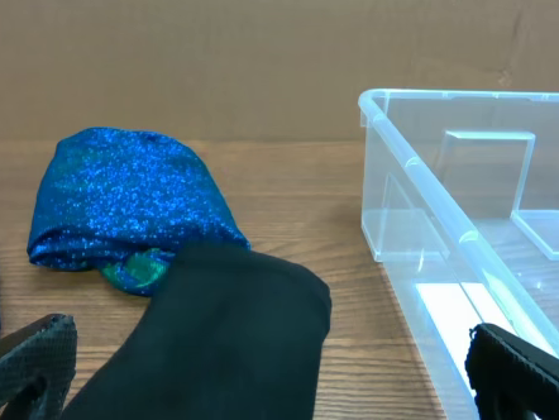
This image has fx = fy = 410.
Q: Current distance from fingertips to the sparkly blue garment seen at x=124, y=197?
A: 28.8 cm
Q: Compared with the jaws, is the long black garment seen at x=225, y=332 on the left or the right?
A: left
Q: how far do the fingers have to go forward to get to the long black garment seen at x=225, y=332
A: 11.3 cm
